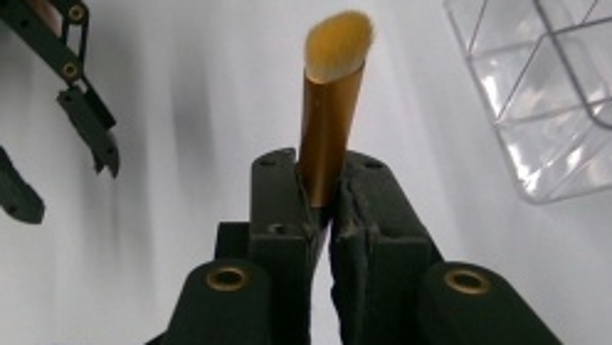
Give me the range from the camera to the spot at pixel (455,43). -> It's about 29.5 cm away.
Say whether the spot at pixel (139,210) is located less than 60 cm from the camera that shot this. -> Yes
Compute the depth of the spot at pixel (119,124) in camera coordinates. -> Approximately 29.3 cm.
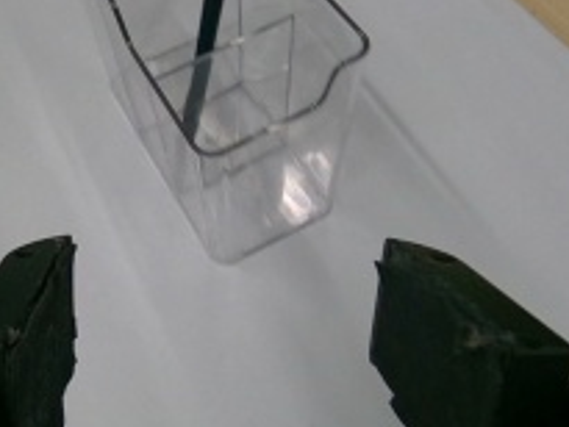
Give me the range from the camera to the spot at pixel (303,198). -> It's about 25.1 cm away.
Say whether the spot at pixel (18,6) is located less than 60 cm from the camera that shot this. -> Yes
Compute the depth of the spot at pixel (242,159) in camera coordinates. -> Approximately 19.5 cm.
